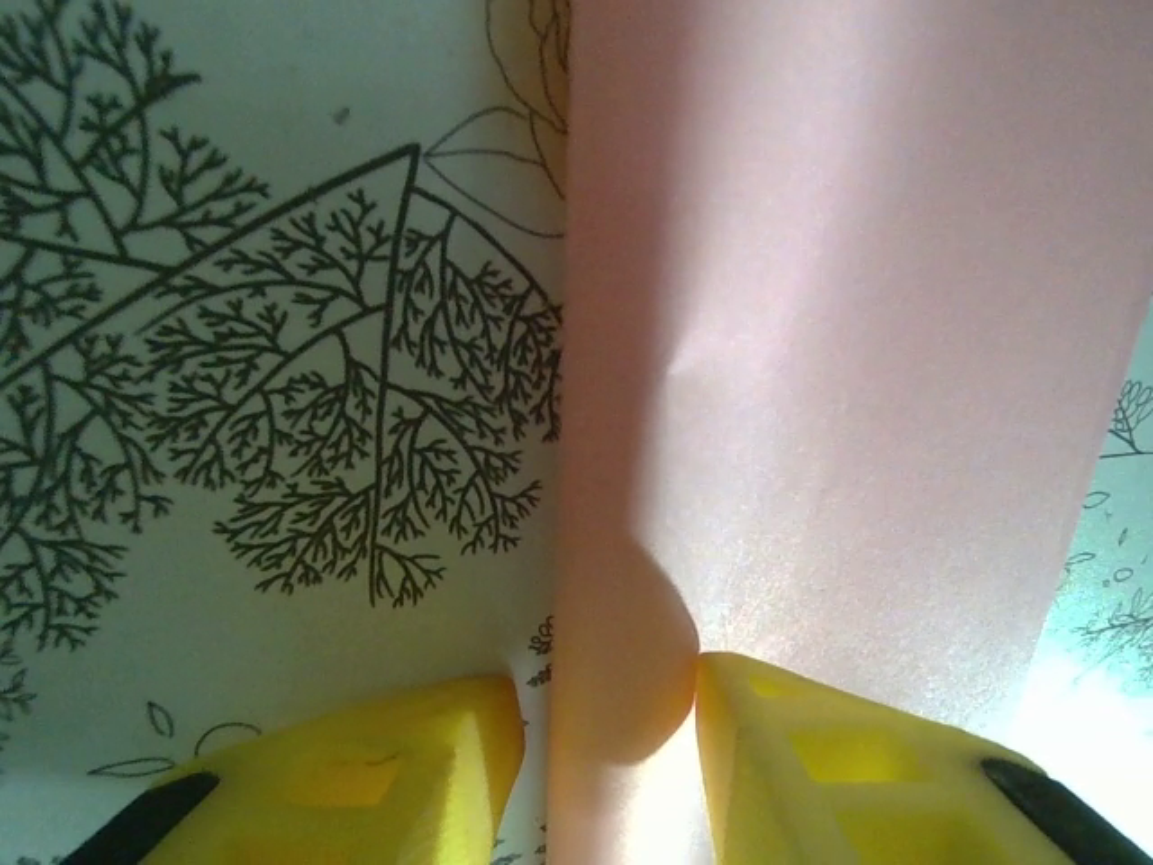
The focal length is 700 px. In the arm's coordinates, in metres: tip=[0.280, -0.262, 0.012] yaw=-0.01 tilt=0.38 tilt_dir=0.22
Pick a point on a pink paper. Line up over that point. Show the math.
Pink paper: pixel (862, 217)
Where the gripper would land: (596, 690)
Offset right in the image ≈ 0.030 m
Offset up in the image ≈ 0.059 m
Image right, in the arm's axes = (cos(yaw), sin(yaw)) = (cos(-0.01), sin(-0.01)) = (1.000, -0.010)
Image up, in the arm's axes = (-sin(yaw), cos(yaw)) = (0.010, 1.000)
Move = offset right × image right + offset up × image up = 0.030 × (1.000, -0.010) + 0.059 × (0.010, 1.000) = (0.031, 0.059) m
Target = tip + move = (0.280, -0.262) + (0.031, 0.059) = (0.311, -0.203) m
Length of the move = √(0.031² + 0.059²) = 0.067 m
Lined up to begin with (within 0.02 m)? 0.067 ≥ 0.02, so no
